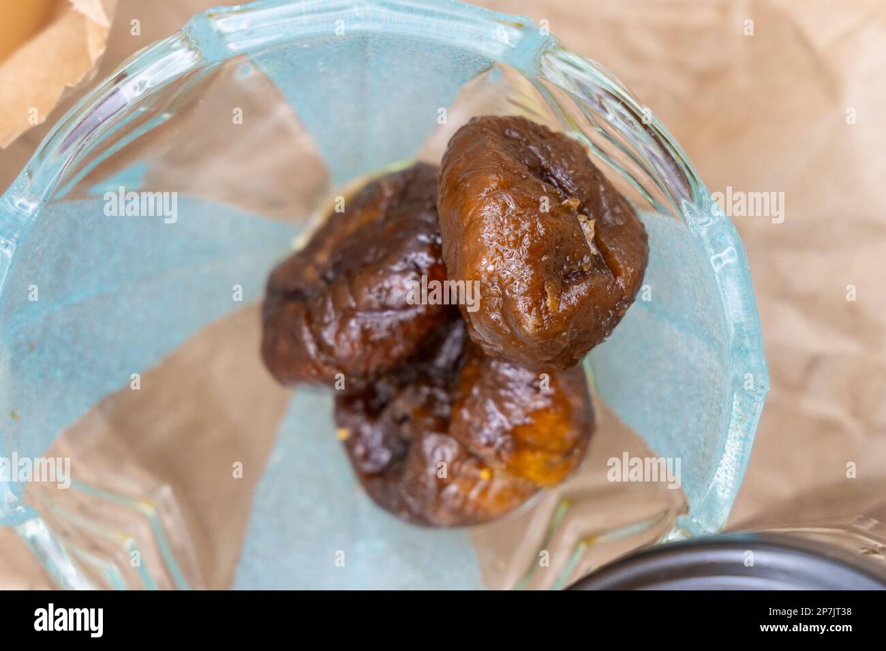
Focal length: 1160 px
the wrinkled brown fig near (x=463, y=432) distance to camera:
0.19 metres
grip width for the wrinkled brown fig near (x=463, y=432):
0.04 metres
